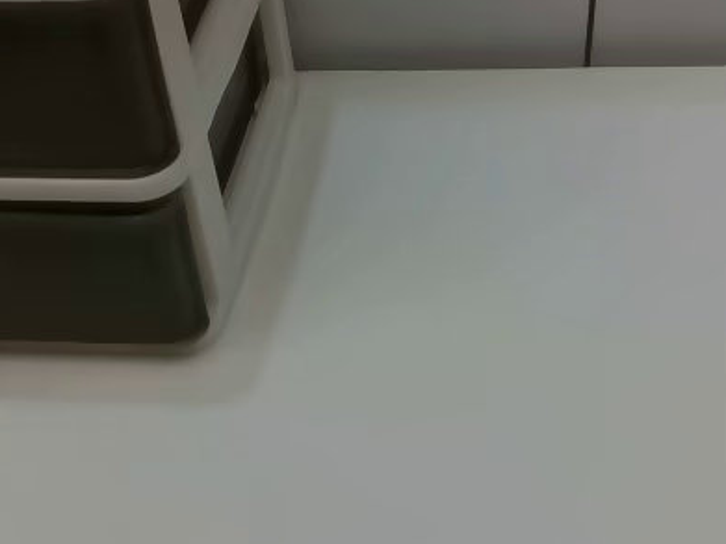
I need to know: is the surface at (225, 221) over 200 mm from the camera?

Yes.

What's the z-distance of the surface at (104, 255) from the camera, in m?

0.481 m.

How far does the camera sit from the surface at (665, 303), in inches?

20.5 in.

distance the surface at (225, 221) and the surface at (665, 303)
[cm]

20.7 cm.

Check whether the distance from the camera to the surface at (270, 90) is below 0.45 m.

No.

